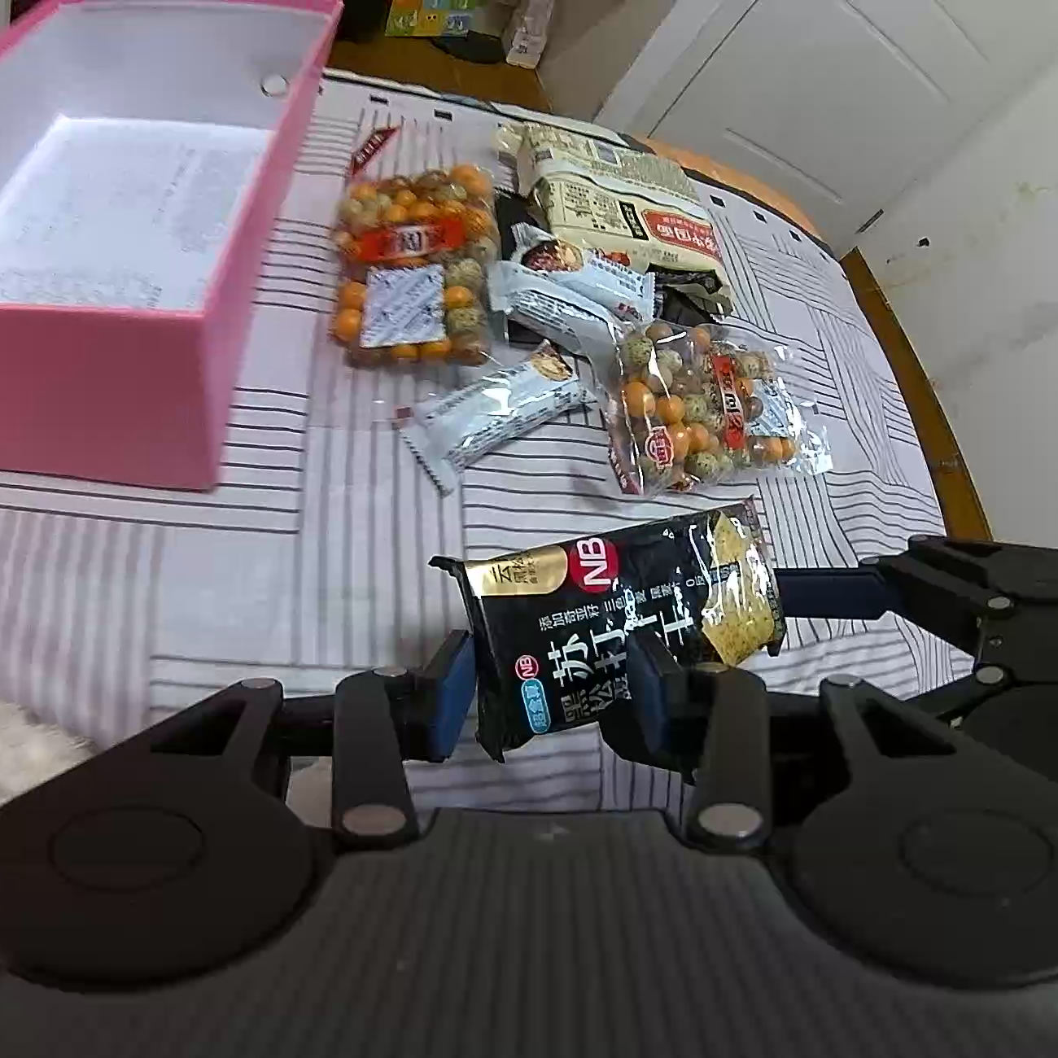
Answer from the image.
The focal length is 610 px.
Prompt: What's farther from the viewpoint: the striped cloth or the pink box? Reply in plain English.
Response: Of the two, the striped cloth and the pink box, the farther is the striped cloth.

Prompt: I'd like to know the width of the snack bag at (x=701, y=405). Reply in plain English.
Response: Side to side, the width of the snack bag at (x=701, y=405) is about 8.8 cm.

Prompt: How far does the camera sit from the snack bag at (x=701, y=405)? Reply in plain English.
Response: In camera coordinates, the snack bag at (x=701, y=405) has a depth of 32.1 cm.

